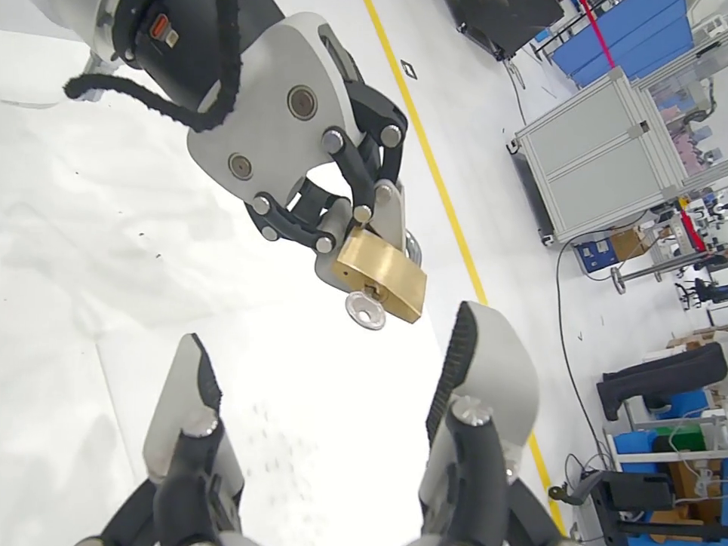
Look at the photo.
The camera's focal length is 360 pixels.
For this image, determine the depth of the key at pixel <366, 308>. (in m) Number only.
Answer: 0.155
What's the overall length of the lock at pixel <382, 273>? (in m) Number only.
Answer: 0.044
